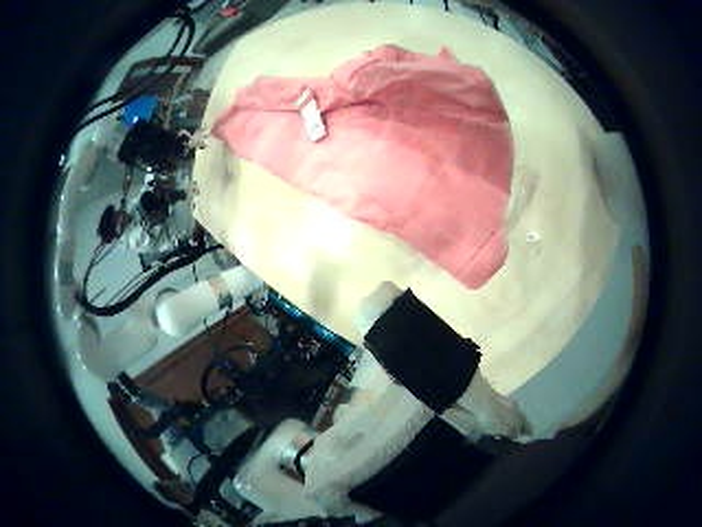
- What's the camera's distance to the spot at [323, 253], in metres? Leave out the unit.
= 0.307
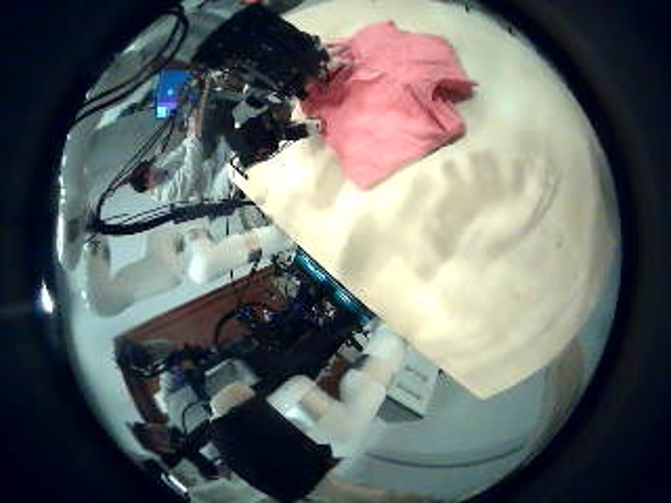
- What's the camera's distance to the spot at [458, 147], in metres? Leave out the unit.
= 0.157
